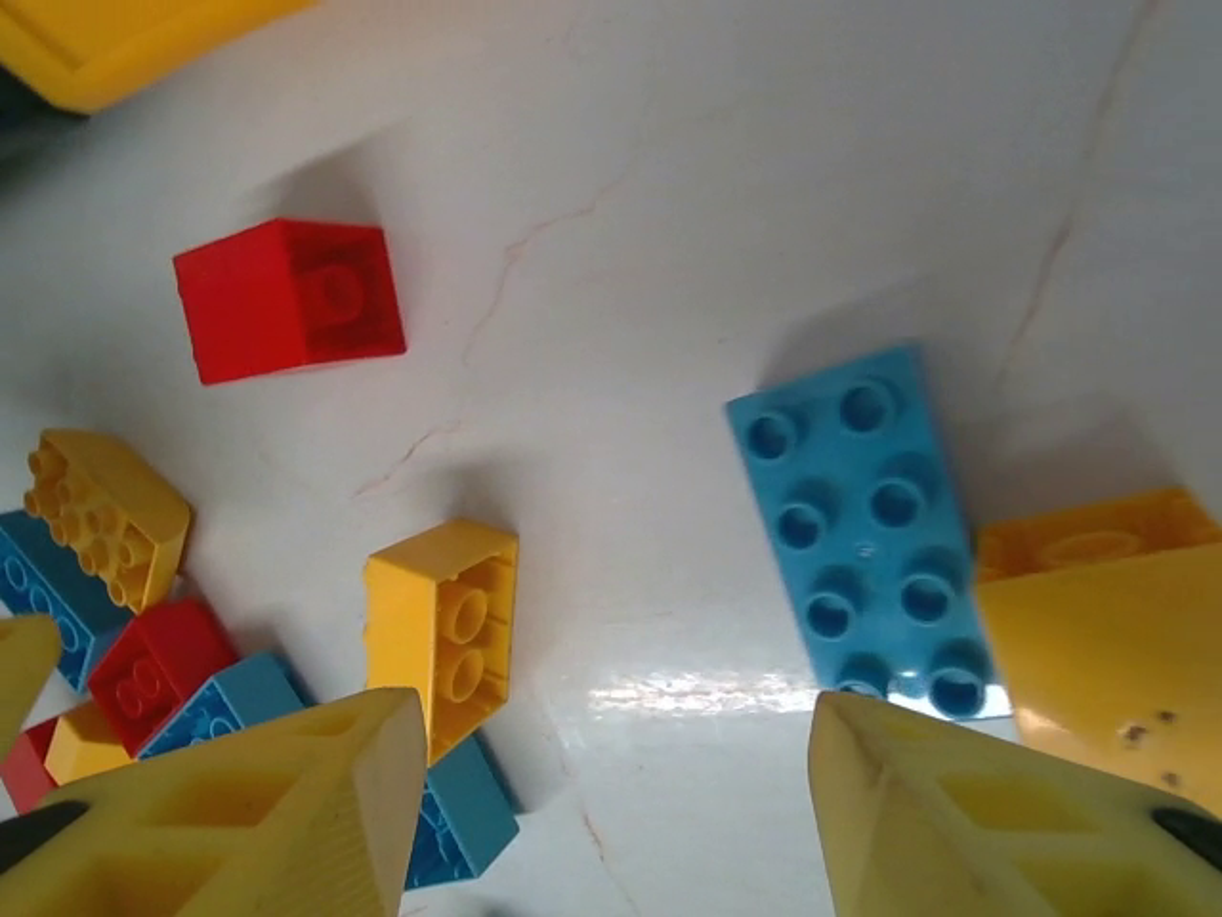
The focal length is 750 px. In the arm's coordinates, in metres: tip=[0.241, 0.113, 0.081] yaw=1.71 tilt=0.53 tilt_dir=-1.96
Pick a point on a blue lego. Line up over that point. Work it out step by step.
Blue lego: pixel (837, 444)
Where the gripper would land: (770, 561)
Gap right in the picture ≈ 0.016 m
Gap up in the picture ≈ 0.029 m
Picture right, in the arm's axes = (cos(yaw), sin(yaw)) = (cos(1.71), sin(1.71)) = (-0.139, 0.990)
Picture up, in the arm's axes = (-sin(yaw), cos(yaw)) = (-0.990, -0.139)
Move = gap right × picture right + gap up × picture up = 0.016 × (-0.139, 0.990) + 0.029 × (-0.990, -0.139) = (-0.031, 0.012) m
Target = tip + move = (0.241, 0.113) + (-0.031, 0.012) = (0.210, 0.125) m
Length of the move = √((-0.031)² + 0.012²) = 0.033 m
Lined up already (within 0.02 m)? 0.033 ≥ 0.02, so no
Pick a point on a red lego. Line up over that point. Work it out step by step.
Red lego: pixel (291, 295)
Where the gripper would land: (770, 561)
Gap right in the picture ≈ -0.097 m
Gap up in the picture ≈ 0.053 m
Picture right, in the arm's axes = (cos(yaw), sin(yaw)) = (cos(1.71), sin(1.71)) = (-0.139, 0.990)
Picture up, in the arm's axes = (-sin(yaw), cos(yaw)) = (-0.990, -0.139)
Move = gap right × picture right + gap up × picture up = -0.097 × (-0.139, 0.990) + 0.053 × (-0.990, -0.139) = (-0.039, -0.103) m
Target = tip + move = (0.241, 0.113) + (-0.039, -0.103) = (0.202, 0.010) m
Length of the move = √((-0.039)² + (-0.103)²) = 0.110 m
Lined up already (within 0.02 m)? 0.110 ≥ 0.02, so no
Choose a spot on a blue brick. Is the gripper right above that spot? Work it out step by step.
Blue brick: pixel (464, 830)
Where the gripper would land: (770, 561)
Gap right in the picture ≈ -0.067 m
Gap up in the picture ≈ -0.075 m
Picture right, in the arm's axes = (cos(yaw), sin(yaw)) = (cos(1.71), sin(1.71)) = (-0.139, 0.990)
Picture up, in the arm's axes = (-sin(yaw), cos(yaw)) = (-0.990, -0.139)
Move = gap right × picture right + gap up × picture up = -0.067 × (-0.139, 0.990) + (-0.075) × (-0.990, -0.139) = (0.084, -0.056) m
Target = tip + move = (0.241, 0.113) + (0.084, -0.056) = (0.325, 0.057) m
Length of the move = √(0.084² + (-0.056)²) = 0.101 m
Lined up (within 0.02 m)? 0.101 ≥ 0.02, so no
